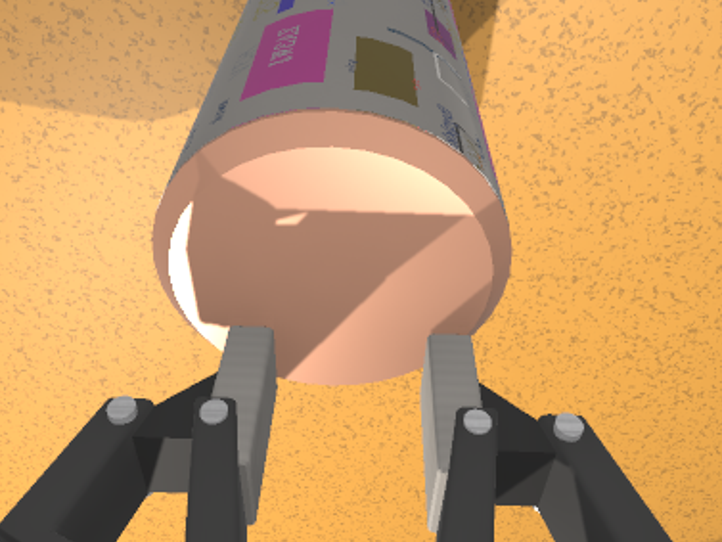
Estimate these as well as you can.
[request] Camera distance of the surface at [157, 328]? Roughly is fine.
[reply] The surface at [157, 328] lies at roughly 12 in from the camera.
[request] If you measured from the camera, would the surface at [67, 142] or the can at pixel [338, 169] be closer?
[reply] Comparing the surface at [67, 142] with the can at pixel [338, 169], the nearer to the camera is the can at pixel [338, 169].
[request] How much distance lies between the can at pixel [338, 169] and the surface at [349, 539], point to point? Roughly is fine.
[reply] The surface at [349, 539] lies at a distance from the can at pixel [338, 169] of about 15 in.
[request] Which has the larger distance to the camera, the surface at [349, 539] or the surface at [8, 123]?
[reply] Measured from the camera, the farther of the surface at [349, 539] and the surface at [8, 123] is the surface at [349, 539].
